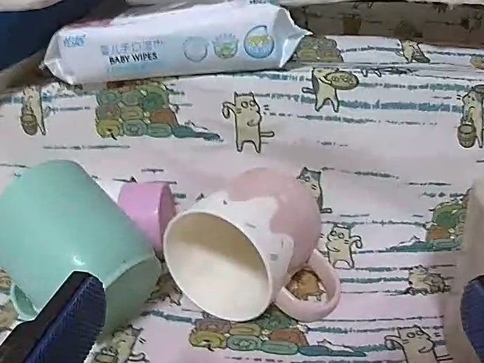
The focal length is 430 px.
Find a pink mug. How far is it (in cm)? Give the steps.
Pixel: (234, 251)
Opposite edges: (171, 275), (320, 234)
Size in the image = √((320 − 171)² + (275 − 234)²) = 155 px
True size ≈ 10.8 cm
Depth = focal length × true size / size in the image = 430 × 10.8 / 155 = 30.0 cm
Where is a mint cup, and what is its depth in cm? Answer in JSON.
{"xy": [54, 223], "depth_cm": 21.7}
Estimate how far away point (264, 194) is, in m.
0.273
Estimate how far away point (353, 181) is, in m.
0.358
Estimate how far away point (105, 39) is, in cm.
30.8
